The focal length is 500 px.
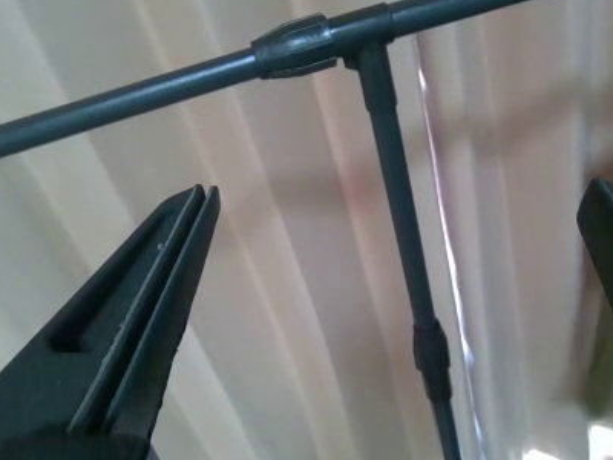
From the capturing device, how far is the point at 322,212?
1.935ft

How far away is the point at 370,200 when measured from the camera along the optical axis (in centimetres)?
58.7

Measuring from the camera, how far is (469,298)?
2.185 ft

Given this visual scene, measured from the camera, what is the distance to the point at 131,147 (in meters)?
0.525

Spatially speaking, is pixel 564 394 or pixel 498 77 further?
pixel 564 394

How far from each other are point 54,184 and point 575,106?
56.6 cm

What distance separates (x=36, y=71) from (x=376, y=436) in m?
0.695

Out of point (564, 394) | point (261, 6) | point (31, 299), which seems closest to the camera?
point (261, 6)

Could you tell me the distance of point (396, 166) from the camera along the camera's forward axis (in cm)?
26.2

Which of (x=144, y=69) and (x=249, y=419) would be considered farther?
(x=249, y=419)

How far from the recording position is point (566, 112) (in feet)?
1.748

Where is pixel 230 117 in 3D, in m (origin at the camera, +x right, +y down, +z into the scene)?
(-0.074, -0.114, 0.511)

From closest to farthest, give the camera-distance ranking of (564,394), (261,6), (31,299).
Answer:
(261,6), (31,299), (564,394)

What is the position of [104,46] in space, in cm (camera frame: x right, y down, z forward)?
(-18.0, -16.7, 47.1)

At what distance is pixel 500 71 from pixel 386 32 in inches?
13.14

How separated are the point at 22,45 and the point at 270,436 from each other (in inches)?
24.47

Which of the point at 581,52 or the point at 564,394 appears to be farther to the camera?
the point at 564,394

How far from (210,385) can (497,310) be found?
0.417 m

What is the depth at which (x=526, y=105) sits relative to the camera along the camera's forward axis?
0.531 meters

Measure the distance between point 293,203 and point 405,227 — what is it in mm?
301

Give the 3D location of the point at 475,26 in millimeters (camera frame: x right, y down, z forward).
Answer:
(170, -204, 482)

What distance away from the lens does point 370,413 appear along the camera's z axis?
31.02 inches

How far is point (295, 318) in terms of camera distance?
656mm
